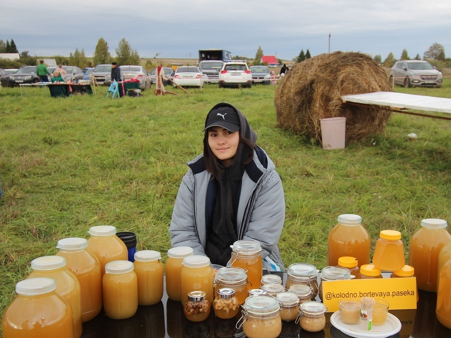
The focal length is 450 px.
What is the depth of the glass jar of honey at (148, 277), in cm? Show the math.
Edges: (145, 249), (153, 305)
Real size ≈ 22.7 cm
Apparent size = √((153 − 145)² + (305 − 249)²) = 57 px
Distance from the camera = focal length × real size / apparent size = 450 × 22.7 / 57 = 179.2 cm
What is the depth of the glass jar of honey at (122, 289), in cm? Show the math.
Edges: (118, 260), (121, 319)
Real size ≈ 22.7 cm
Apparent size = √((121 − 118)² + (319 − 260)²) = 59 px
Distance from the camera = focal length × real size / apparent size = 450 × 22.7 / 59 = 173.1 cm
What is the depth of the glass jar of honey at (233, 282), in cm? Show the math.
Edges: (239, 267), (239, 304)
Real size ≈ 14.4 cm
Apparent size = 304 − 267 = 37 px
Distance from the camera = focal length × real size / apparent size = 450 × 14.4 / 37 = 175.1 cm
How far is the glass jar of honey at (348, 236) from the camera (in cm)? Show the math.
Edges: (358, 214), (358, 265)
Real size ≈ 23.3 cm
Apparent size = 265 − 214 = 51 px
Distance from the camera = focal length × real size / apparent size = 450 × 23.3 / 51 = 205.6 cm
